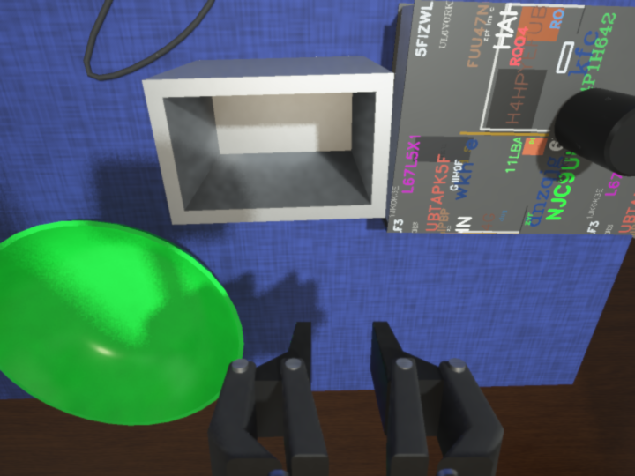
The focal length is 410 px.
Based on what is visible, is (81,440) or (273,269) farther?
(81,440)

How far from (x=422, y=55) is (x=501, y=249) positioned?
156 mm

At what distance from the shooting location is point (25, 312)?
276mm

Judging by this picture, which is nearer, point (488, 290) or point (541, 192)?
point (541, 192)

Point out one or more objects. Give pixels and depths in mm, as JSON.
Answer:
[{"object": "bowl", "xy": [113, 323], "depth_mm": 304}, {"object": "bin", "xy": [272, 138], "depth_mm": 244}, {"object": "cylinder", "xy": [600, 129], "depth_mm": 180}, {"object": "book", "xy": [503, 118], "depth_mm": 211}]

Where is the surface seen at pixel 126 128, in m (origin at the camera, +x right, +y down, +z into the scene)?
(-0.113, -0.065, 0.242)

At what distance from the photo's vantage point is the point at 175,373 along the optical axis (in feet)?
1.022

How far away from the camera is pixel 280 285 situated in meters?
0.298

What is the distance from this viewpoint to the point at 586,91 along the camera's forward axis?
20.2 centimetres

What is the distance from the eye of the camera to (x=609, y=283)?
306mm

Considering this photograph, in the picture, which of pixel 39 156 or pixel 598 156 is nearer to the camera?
pixel 598 156

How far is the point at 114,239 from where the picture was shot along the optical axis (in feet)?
0.866

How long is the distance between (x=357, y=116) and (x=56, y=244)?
7.91 inches

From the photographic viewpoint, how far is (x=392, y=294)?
0.305 meters

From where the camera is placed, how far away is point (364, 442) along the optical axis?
137.0 cm

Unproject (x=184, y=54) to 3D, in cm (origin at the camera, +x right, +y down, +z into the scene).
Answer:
(-7.3, -10.1, 22.4)

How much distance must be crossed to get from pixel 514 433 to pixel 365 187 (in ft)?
4.944

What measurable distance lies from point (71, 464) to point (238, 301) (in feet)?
4.936
